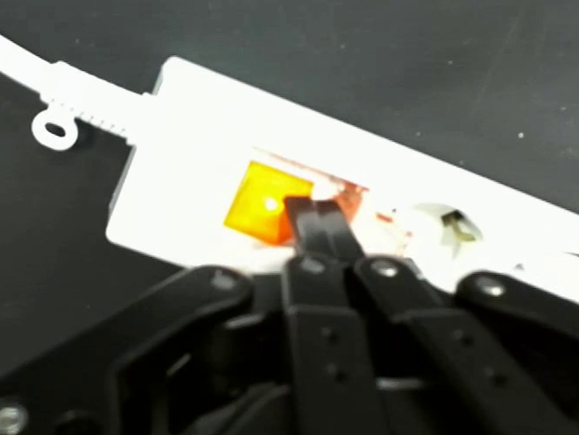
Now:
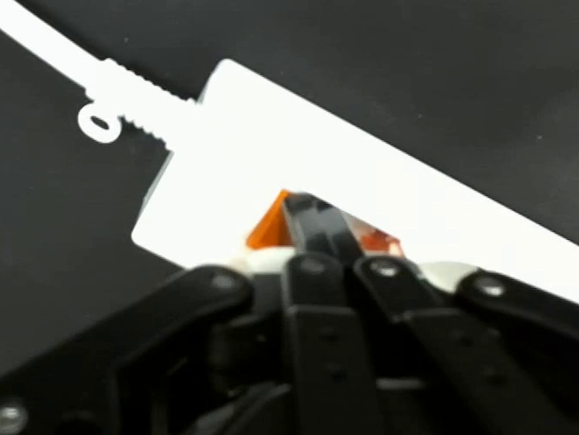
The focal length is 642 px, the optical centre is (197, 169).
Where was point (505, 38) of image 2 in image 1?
out of view
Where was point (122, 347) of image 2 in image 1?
on the gripper
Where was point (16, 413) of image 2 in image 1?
on the gripper
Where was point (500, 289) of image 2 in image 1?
on the gripper
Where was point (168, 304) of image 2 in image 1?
on the gripper
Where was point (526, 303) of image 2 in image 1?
on the gripper
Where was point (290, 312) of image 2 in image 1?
on the gripper
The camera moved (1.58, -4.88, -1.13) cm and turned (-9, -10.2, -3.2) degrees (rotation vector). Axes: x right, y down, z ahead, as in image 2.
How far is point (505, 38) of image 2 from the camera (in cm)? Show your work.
In image 1: out of view, so can't triangulate
Depth by eye ≈ 17.8 cm
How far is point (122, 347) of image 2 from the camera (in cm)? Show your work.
In image 1: it moves with the camera, so can't triangulate
Depth by eye ≈ 10.1 cm
